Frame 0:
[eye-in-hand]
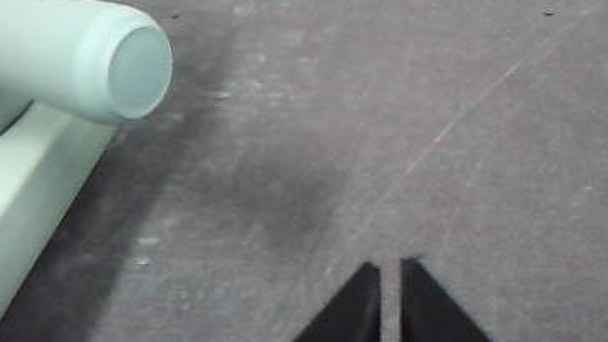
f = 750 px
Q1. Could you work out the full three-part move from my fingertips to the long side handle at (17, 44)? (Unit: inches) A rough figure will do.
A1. Left by 4 inches, up by 1 inch and forward by 3 inches.

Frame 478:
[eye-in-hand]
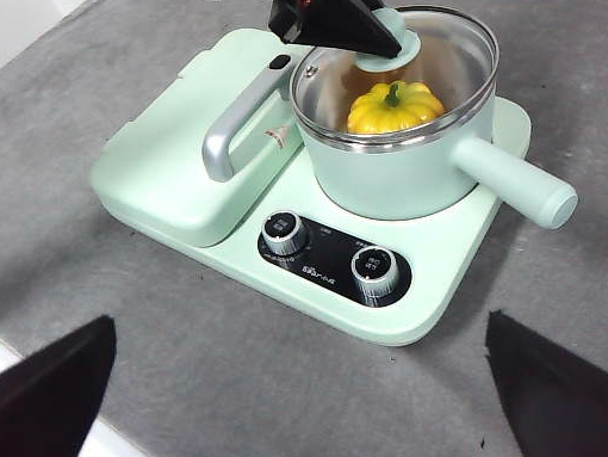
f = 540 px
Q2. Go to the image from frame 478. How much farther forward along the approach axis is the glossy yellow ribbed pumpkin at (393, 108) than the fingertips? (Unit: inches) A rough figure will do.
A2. 13 inches.

